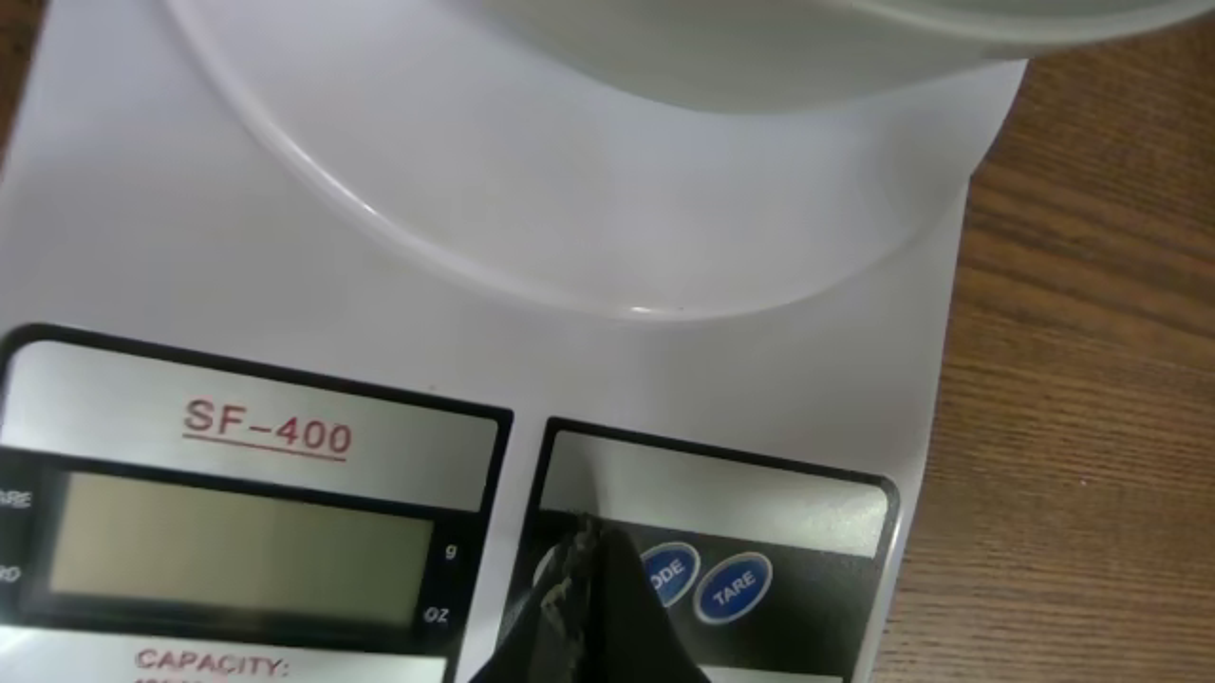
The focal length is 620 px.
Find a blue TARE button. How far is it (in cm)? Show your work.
Location: (737, 587)
Edges: (701, 619), (764, 556)
Apparent size = √((764 − 701)² + (619 − 556)²) = 89 px
True size ≈ 1.6 cm
Depth = focal length × true size ÷ apparent size = 620 × 1.6 ÷ 89 = 11.1 cm
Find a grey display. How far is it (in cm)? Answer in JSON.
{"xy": [240, 537], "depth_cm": 9.0}
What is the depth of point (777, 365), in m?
0.11
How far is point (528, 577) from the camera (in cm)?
10.1
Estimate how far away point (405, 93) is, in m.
0.08
